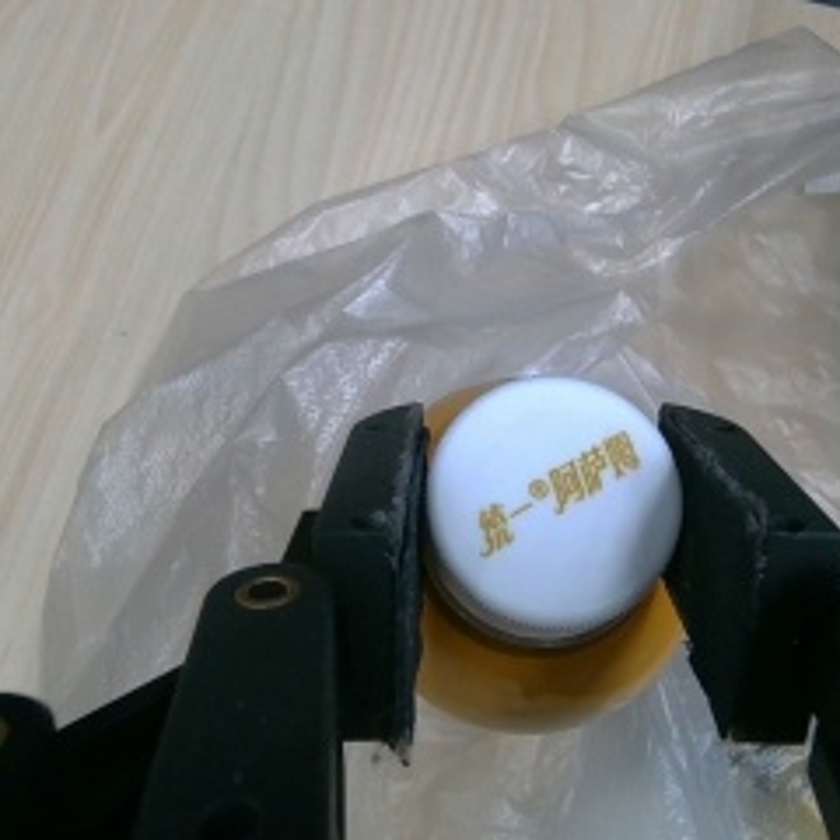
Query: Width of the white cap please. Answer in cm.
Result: 3.0 centimeters
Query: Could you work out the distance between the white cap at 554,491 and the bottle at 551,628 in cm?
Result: 1.6 centimeters
